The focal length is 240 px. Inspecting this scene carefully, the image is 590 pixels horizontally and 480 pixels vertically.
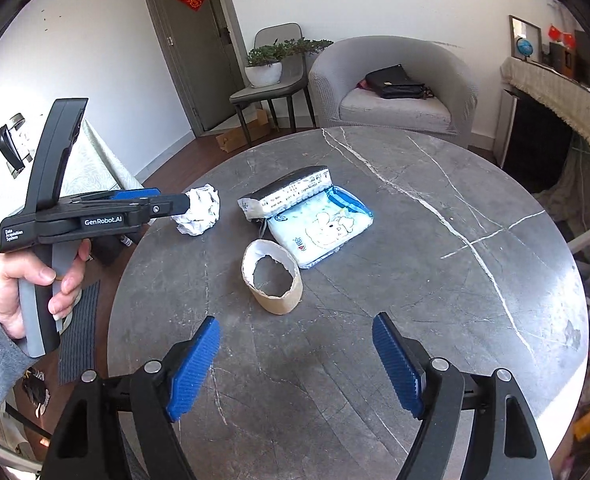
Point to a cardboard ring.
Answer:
[271, 277]

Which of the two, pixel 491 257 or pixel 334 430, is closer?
pixel 334 430

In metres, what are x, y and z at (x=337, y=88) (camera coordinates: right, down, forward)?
(0.181, -0.647, 0.881)

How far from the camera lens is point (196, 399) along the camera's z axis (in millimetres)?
124

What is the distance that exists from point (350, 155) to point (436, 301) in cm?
20.7

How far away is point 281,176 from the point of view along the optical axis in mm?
280

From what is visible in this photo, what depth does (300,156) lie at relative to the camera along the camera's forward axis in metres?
0.304

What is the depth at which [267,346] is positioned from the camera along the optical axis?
0.477 ft

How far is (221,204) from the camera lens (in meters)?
0.265

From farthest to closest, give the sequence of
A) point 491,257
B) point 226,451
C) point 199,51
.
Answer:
point 199,51
point 491,257
point 226,451

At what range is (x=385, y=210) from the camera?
0.209 meters

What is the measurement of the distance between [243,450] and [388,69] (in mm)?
1489

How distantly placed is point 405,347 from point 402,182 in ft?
0.650

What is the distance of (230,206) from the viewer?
0.259 meters

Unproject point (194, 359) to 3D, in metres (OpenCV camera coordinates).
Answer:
(-0.040, 0.046, 0.081)

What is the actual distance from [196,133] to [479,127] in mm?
2455

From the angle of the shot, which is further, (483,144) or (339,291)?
(483,144)

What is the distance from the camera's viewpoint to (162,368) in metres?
0.068
